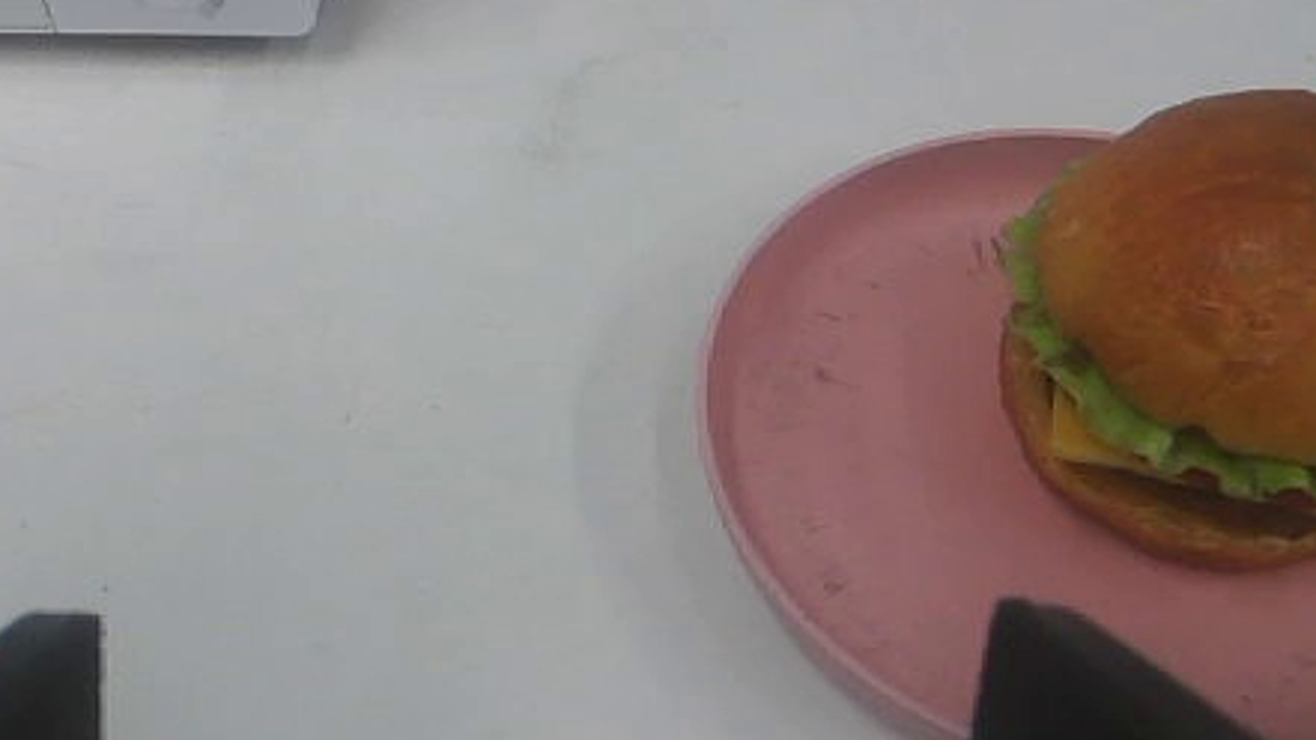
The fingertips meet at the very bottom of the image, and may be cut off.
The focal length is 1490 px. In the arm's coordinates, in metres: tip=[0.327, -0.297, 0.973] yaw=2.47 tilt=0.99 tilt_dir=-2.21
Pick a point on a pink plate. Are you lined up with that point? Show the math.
Pink plate: at (863, 443)
Where the gripper would land if lowered straight down: below the picture
Gap right in the picture ≈ 0.086 m
Gap up in the picture ≈ 0.173 m
Picture right, in the arm's axes = (cos(yaw), sin(yaw)) = (cos(2.47), sin(2.47)) = (-0.783, 0.622)
Picture up, in the arm's axes = (-sin(yaw), cos(yaw)) = (-0.622, -0.783)
Move = gap right · picture right + gap up · picture up = 0.086 · (-0.783, 0.622) + 0.173 · (-0.622, -0.783) = (-0.175, -0.082) m
New position = tip + move = (0.327, -0.297) + (-0.175, -0.082) = (0.152, -0.379) m
Length of the move = √((-0.175)² + (-0.082)²) = 0.193 m
Lined up (within 0.02 m)? 0.193 ≥ 0.02, so no
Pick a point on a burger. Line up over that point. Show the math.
Burger: at (1257, 314)
Where the gripper would land if lowered straight down: below the picture
Gap right in the picture ≈ 0.153 m
Gap up in the picture ≈ 0.147 m
Picture right, in the arm's axes = (cos(yaw), sin(yaw)) = (cos(2.47), sin(2.47)) = (-0.783, 0.622)
Picture up, in the arm's axes = (-sin(yaw), cos(yaw)) = (-0.622, -0.783)
Move = gap right · picture right + gap up · picture up = 0.153 · (-0.783, 0.622) + 0.147 · (-0.622, -0.783) = (-0.211, -0.020) m
New position = tip + move = (0.327, -0.297) + (-0.211, -0.020) = (0.116, -0.317) m
Length of the move = √((-0.211)² + (-0.020)²) = 0.212 m
Lined up before moving (within 0.02 m)? 0.212 ≥ 0.02, so no
